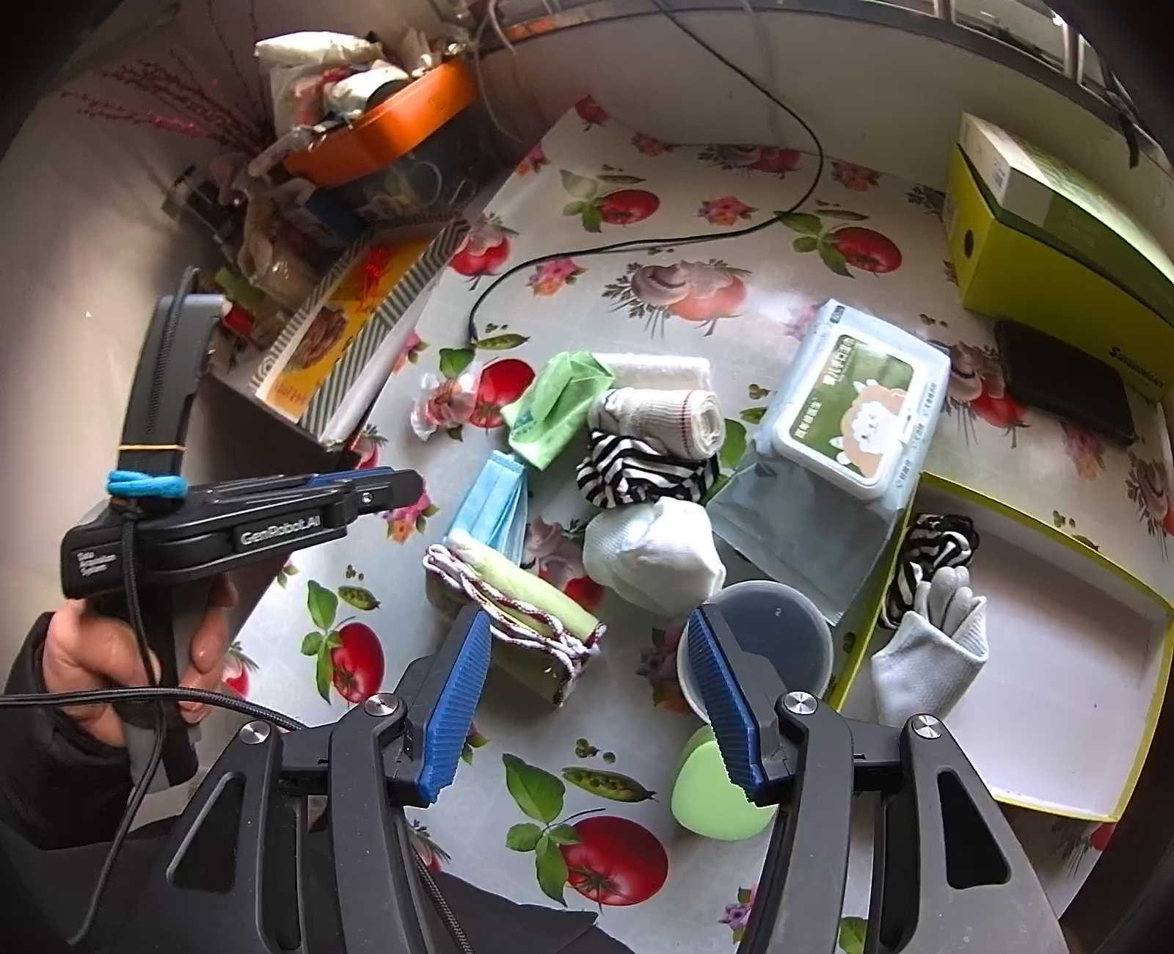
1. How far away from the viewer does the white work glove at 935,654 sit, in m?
0.155
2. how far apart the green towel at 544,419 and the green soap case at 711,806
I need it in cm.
25.9
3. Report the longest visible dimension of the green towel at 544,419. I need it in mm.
84
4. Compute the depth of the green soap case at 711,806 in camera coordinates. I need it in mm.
159
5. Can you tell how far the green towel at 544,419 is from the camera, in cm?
31.3
